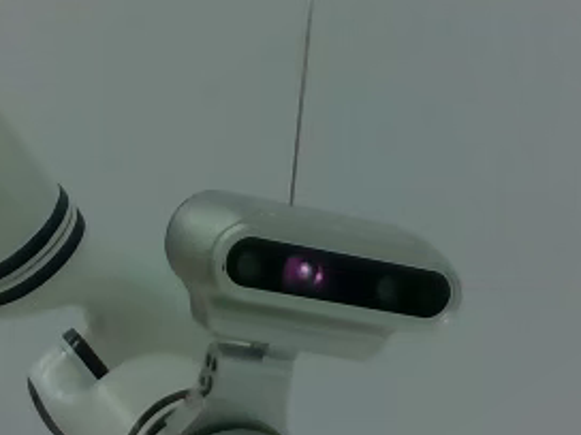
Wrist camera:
Q: Is pixel (99,348) in front of pixel (293,139), as seen from the camera?
A: yep
Q: Out of pixel (43,267) and pixel (197,88), which one is the farther away?
A: pixel (197,88)
Q: Please identify which of pixel (246,369) and pixel (409,408) is nearest the camera.
A: pixel (246,369)
Q: Pixel (537,169) is how far from the camera, in inches? Leave out the unit.
A: 31.4
Q: what's the real distance pixel (537,169) to pixel (246,369)
[inches] Leave out the unit.
A: 15.5
Q: Please estimate how far pixel (197,88) lies from pixel (293,139). [inches] Leave out the unit.
A: 2.6
